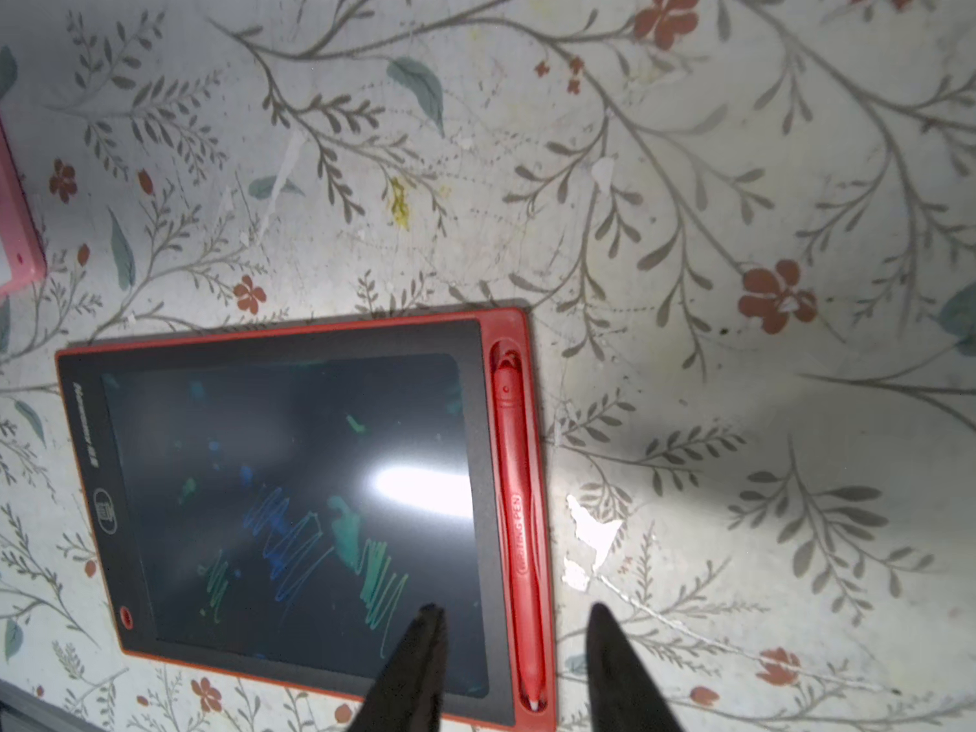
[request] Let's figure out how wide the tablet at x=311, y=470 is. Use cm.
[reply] I'd estimate 13.9 cm.
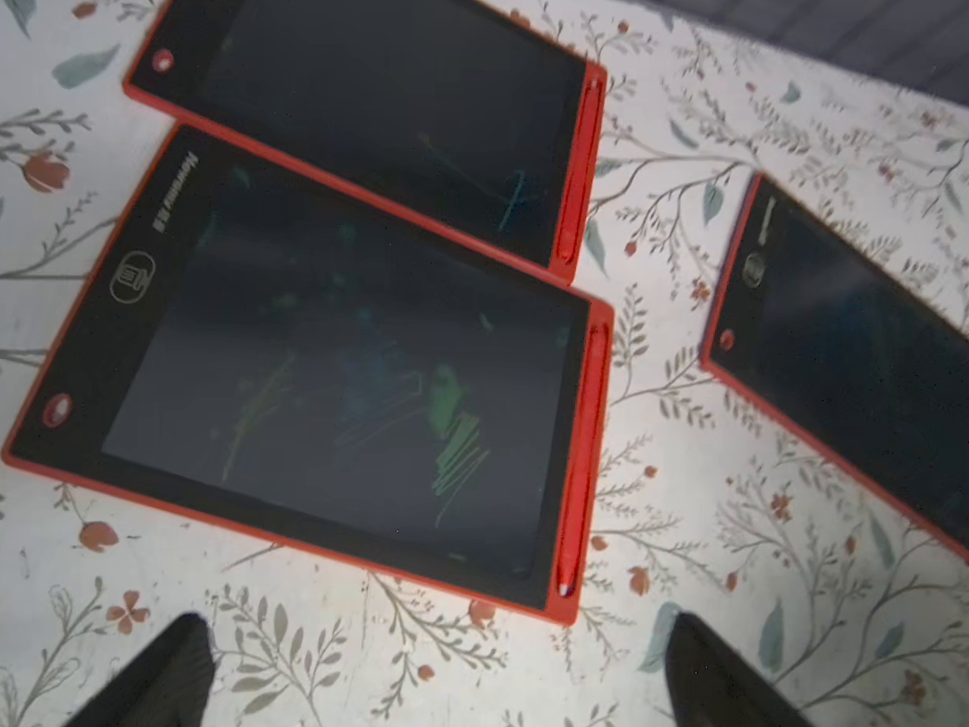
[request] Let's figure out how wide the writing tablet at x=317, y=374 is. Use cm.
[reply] I'd estimate 13.8 cm.
